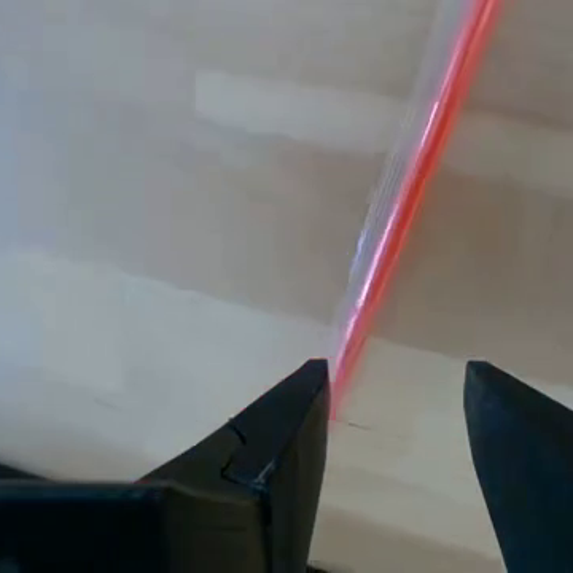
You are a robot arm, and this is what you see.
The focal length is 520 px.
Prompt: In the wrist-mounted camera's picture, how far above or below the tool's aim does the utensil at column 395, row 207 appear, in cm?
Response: up by 3.2

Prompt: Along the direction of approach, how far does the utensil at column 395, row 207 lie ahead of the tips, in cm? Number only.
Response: 2.8

